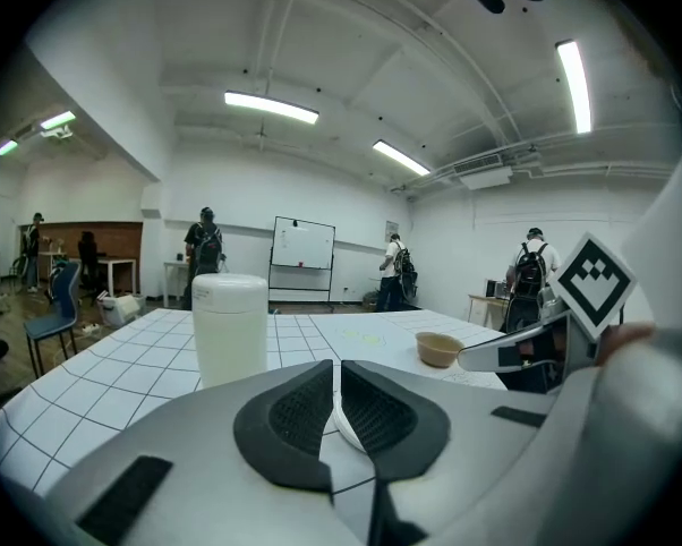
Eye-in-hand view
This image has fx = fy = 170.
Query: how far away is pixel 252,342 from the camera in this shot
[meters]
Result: From the viewpoint of this photo, pixel 252,342 is 0.120 m away.
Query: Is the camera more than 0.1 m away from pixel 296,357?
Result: Yes.
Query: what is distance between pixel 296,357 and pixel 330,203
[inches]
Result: In the real scene, pixel 296,357 and pixel 330,203 are separated by 145.9 in, point to point.
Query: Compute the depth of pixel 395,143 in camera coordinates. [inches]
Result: Pixel 395,143 appears at a camera distance of 109.6 in.
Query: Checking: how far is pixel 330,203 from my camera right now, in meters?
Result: In camera coordinates, pixel 330,203 has a depth of 3.608 m.
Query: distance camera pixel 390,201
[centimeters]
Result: Measured from the camera, pixel 390,201 is 431.9 cm away.
